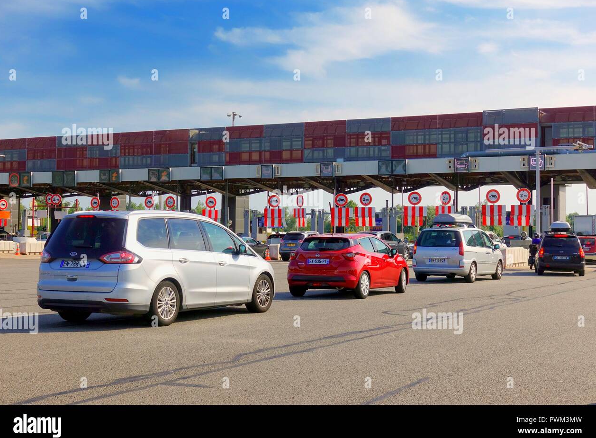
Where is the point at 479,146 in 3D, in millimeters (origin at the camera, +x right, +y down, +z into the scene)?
(13669, -5489, 51648)

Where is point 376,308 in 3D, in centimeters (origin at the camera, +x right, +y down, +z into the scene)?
(155, 177, 1354)

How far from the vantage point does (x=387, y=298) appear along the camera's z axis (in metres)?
15.9

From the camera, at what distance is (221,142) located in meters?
60.1

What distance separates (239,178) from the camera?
54911 mm

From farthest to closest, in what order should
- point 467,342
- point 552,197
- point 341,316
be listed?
point 552,197 → point 341,316 → point 467,342

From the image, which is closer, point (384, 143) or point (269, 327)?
point (269, 327)

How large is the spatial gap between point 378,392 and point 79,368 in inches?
124

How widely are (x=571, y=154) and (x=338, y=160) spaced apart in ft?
56.4

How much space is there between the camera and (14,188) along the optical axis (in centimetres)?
6818

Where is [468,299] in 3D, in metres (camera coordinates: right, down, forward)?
(3.84, 1.82, 15.41)

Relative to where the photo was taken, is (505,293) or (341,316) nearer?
(341,316)

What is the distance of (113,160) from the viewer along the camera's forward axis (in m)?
63.8

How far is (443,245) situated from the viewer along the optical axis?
21.4 meters

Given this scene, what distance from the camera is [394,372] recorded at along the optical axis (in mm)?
7024

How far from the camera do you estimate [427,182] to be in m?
55.0

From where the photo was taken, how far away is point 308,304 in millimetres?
14347

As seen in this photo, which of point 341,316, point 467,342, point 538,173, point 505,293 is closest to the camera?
point 467,342

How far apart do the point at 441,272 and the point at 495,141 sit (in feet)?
107

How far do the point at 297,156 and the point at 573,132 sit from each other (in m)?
21.5

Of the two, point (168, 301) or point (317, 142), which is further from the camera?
point (317, 142)

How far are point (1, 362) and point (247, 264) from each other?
532 cm
